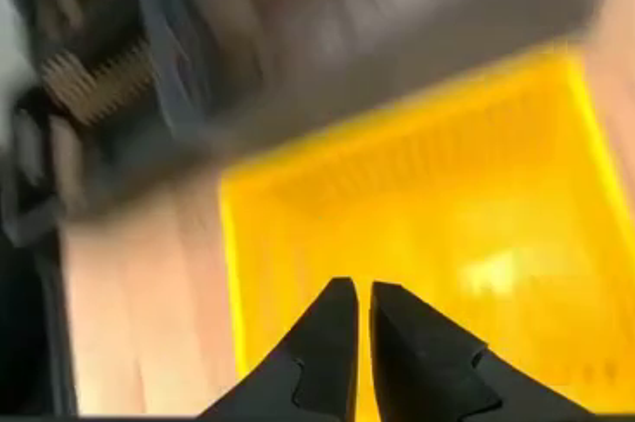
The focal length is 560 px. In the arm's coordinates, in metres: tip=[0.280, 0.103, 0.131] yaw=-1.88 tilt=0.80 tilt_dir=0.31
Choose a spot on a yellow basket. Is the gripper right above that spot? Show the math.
Yellow basket: at (457, 234)
Going straight down, the gripper lands at: (518, 326)
Offset right in the picture ≈ -0.022 m
Offset up in the picture ≈ 0.040 m
Picture right, in the arm's axes = (cos(yaw), sin(yaw)) = (cos(-1.88), sin(-1.88)) = (-0.304, -0.953)
Picture up, in the arm's axes = (-sin(yaw), cos(yaw)) = (0.953, -0.304)
Move = offset right × picture right + offset up × picture up = -0.022 × (-0.304, -0.953) + 0.040 × (0.953, -0.304) = (0.045, 0.009) m
Target = tip + move = (0.280, 0.103) + (0.045, 0.009) = (0.325, 0.112) m
Distance to move = √(0.045² + 0.009²) = 0.046 m
Lined up (within 0.02 m)? 0.046 ≥ 0.02, so no
